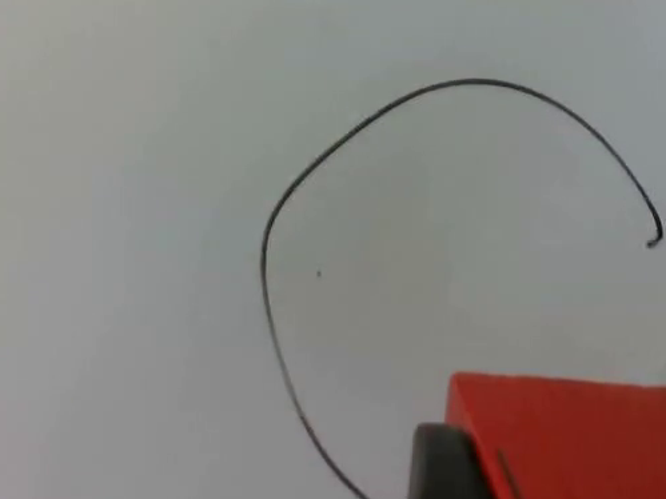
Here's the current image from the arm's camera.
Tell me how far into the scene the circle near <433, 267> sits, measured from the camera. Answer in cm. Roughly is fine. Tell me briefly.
Maybe 21 cm.
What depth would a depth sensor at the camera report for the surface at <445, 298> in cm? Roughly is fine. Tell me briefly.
Roughly 21 cm.
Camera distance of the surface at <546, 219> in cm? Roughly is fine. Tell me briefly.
21 cm from the camera.
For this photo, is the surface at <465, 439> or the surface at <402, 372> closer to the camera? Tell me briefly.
I'd say the surface at <465, 439>.
